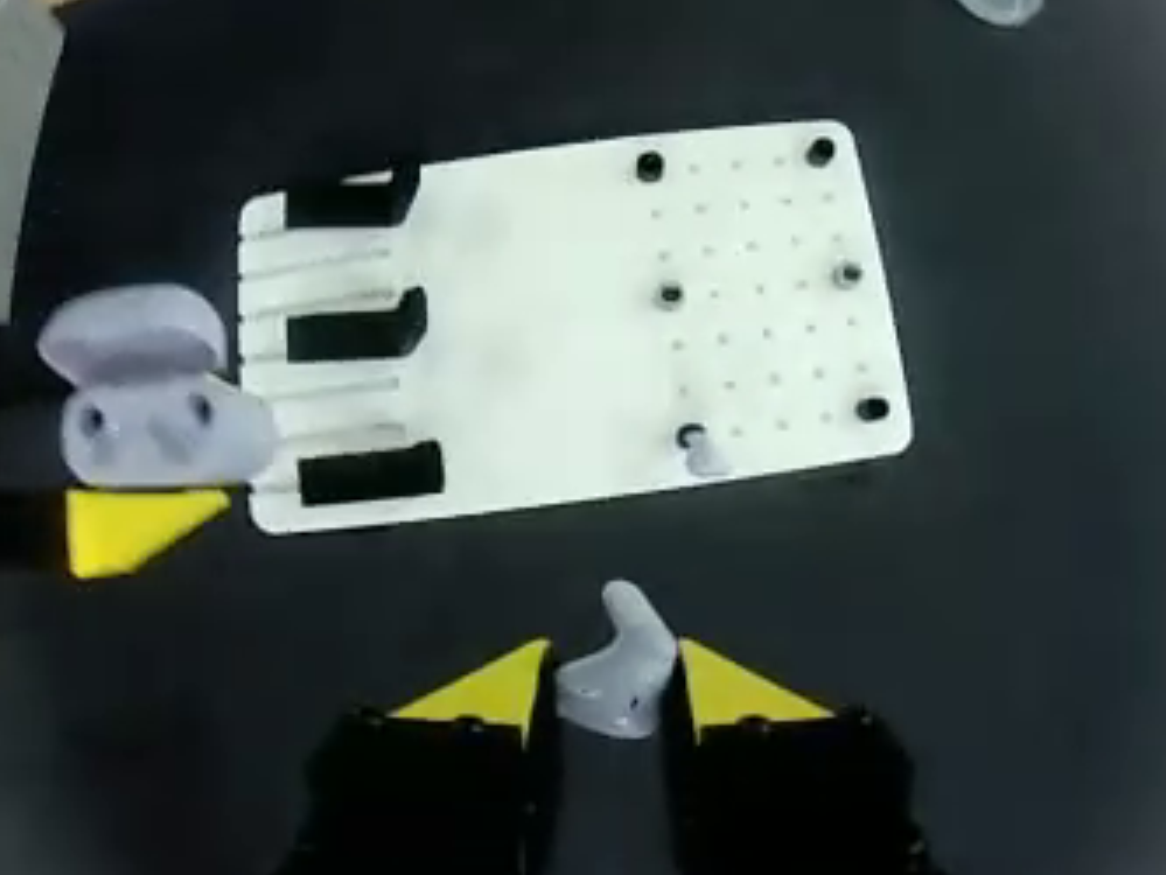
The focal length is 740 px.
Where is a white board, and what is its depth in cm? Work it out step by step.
Pixel: (558, 376)
Edges: (541, 152), (587, 503)
Apparent size = sqrt((587 - 541)**2 + (503 - 152)**2) = 354 px
Real size ~ 15.8 cm
Depth = focal length * real size / apparent size = 740 * 15.8 / 354 = 33.0 cm
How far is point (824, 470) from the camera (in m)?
0.315
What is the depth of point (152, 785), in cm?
28.4
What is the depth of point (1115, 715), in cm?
30.1
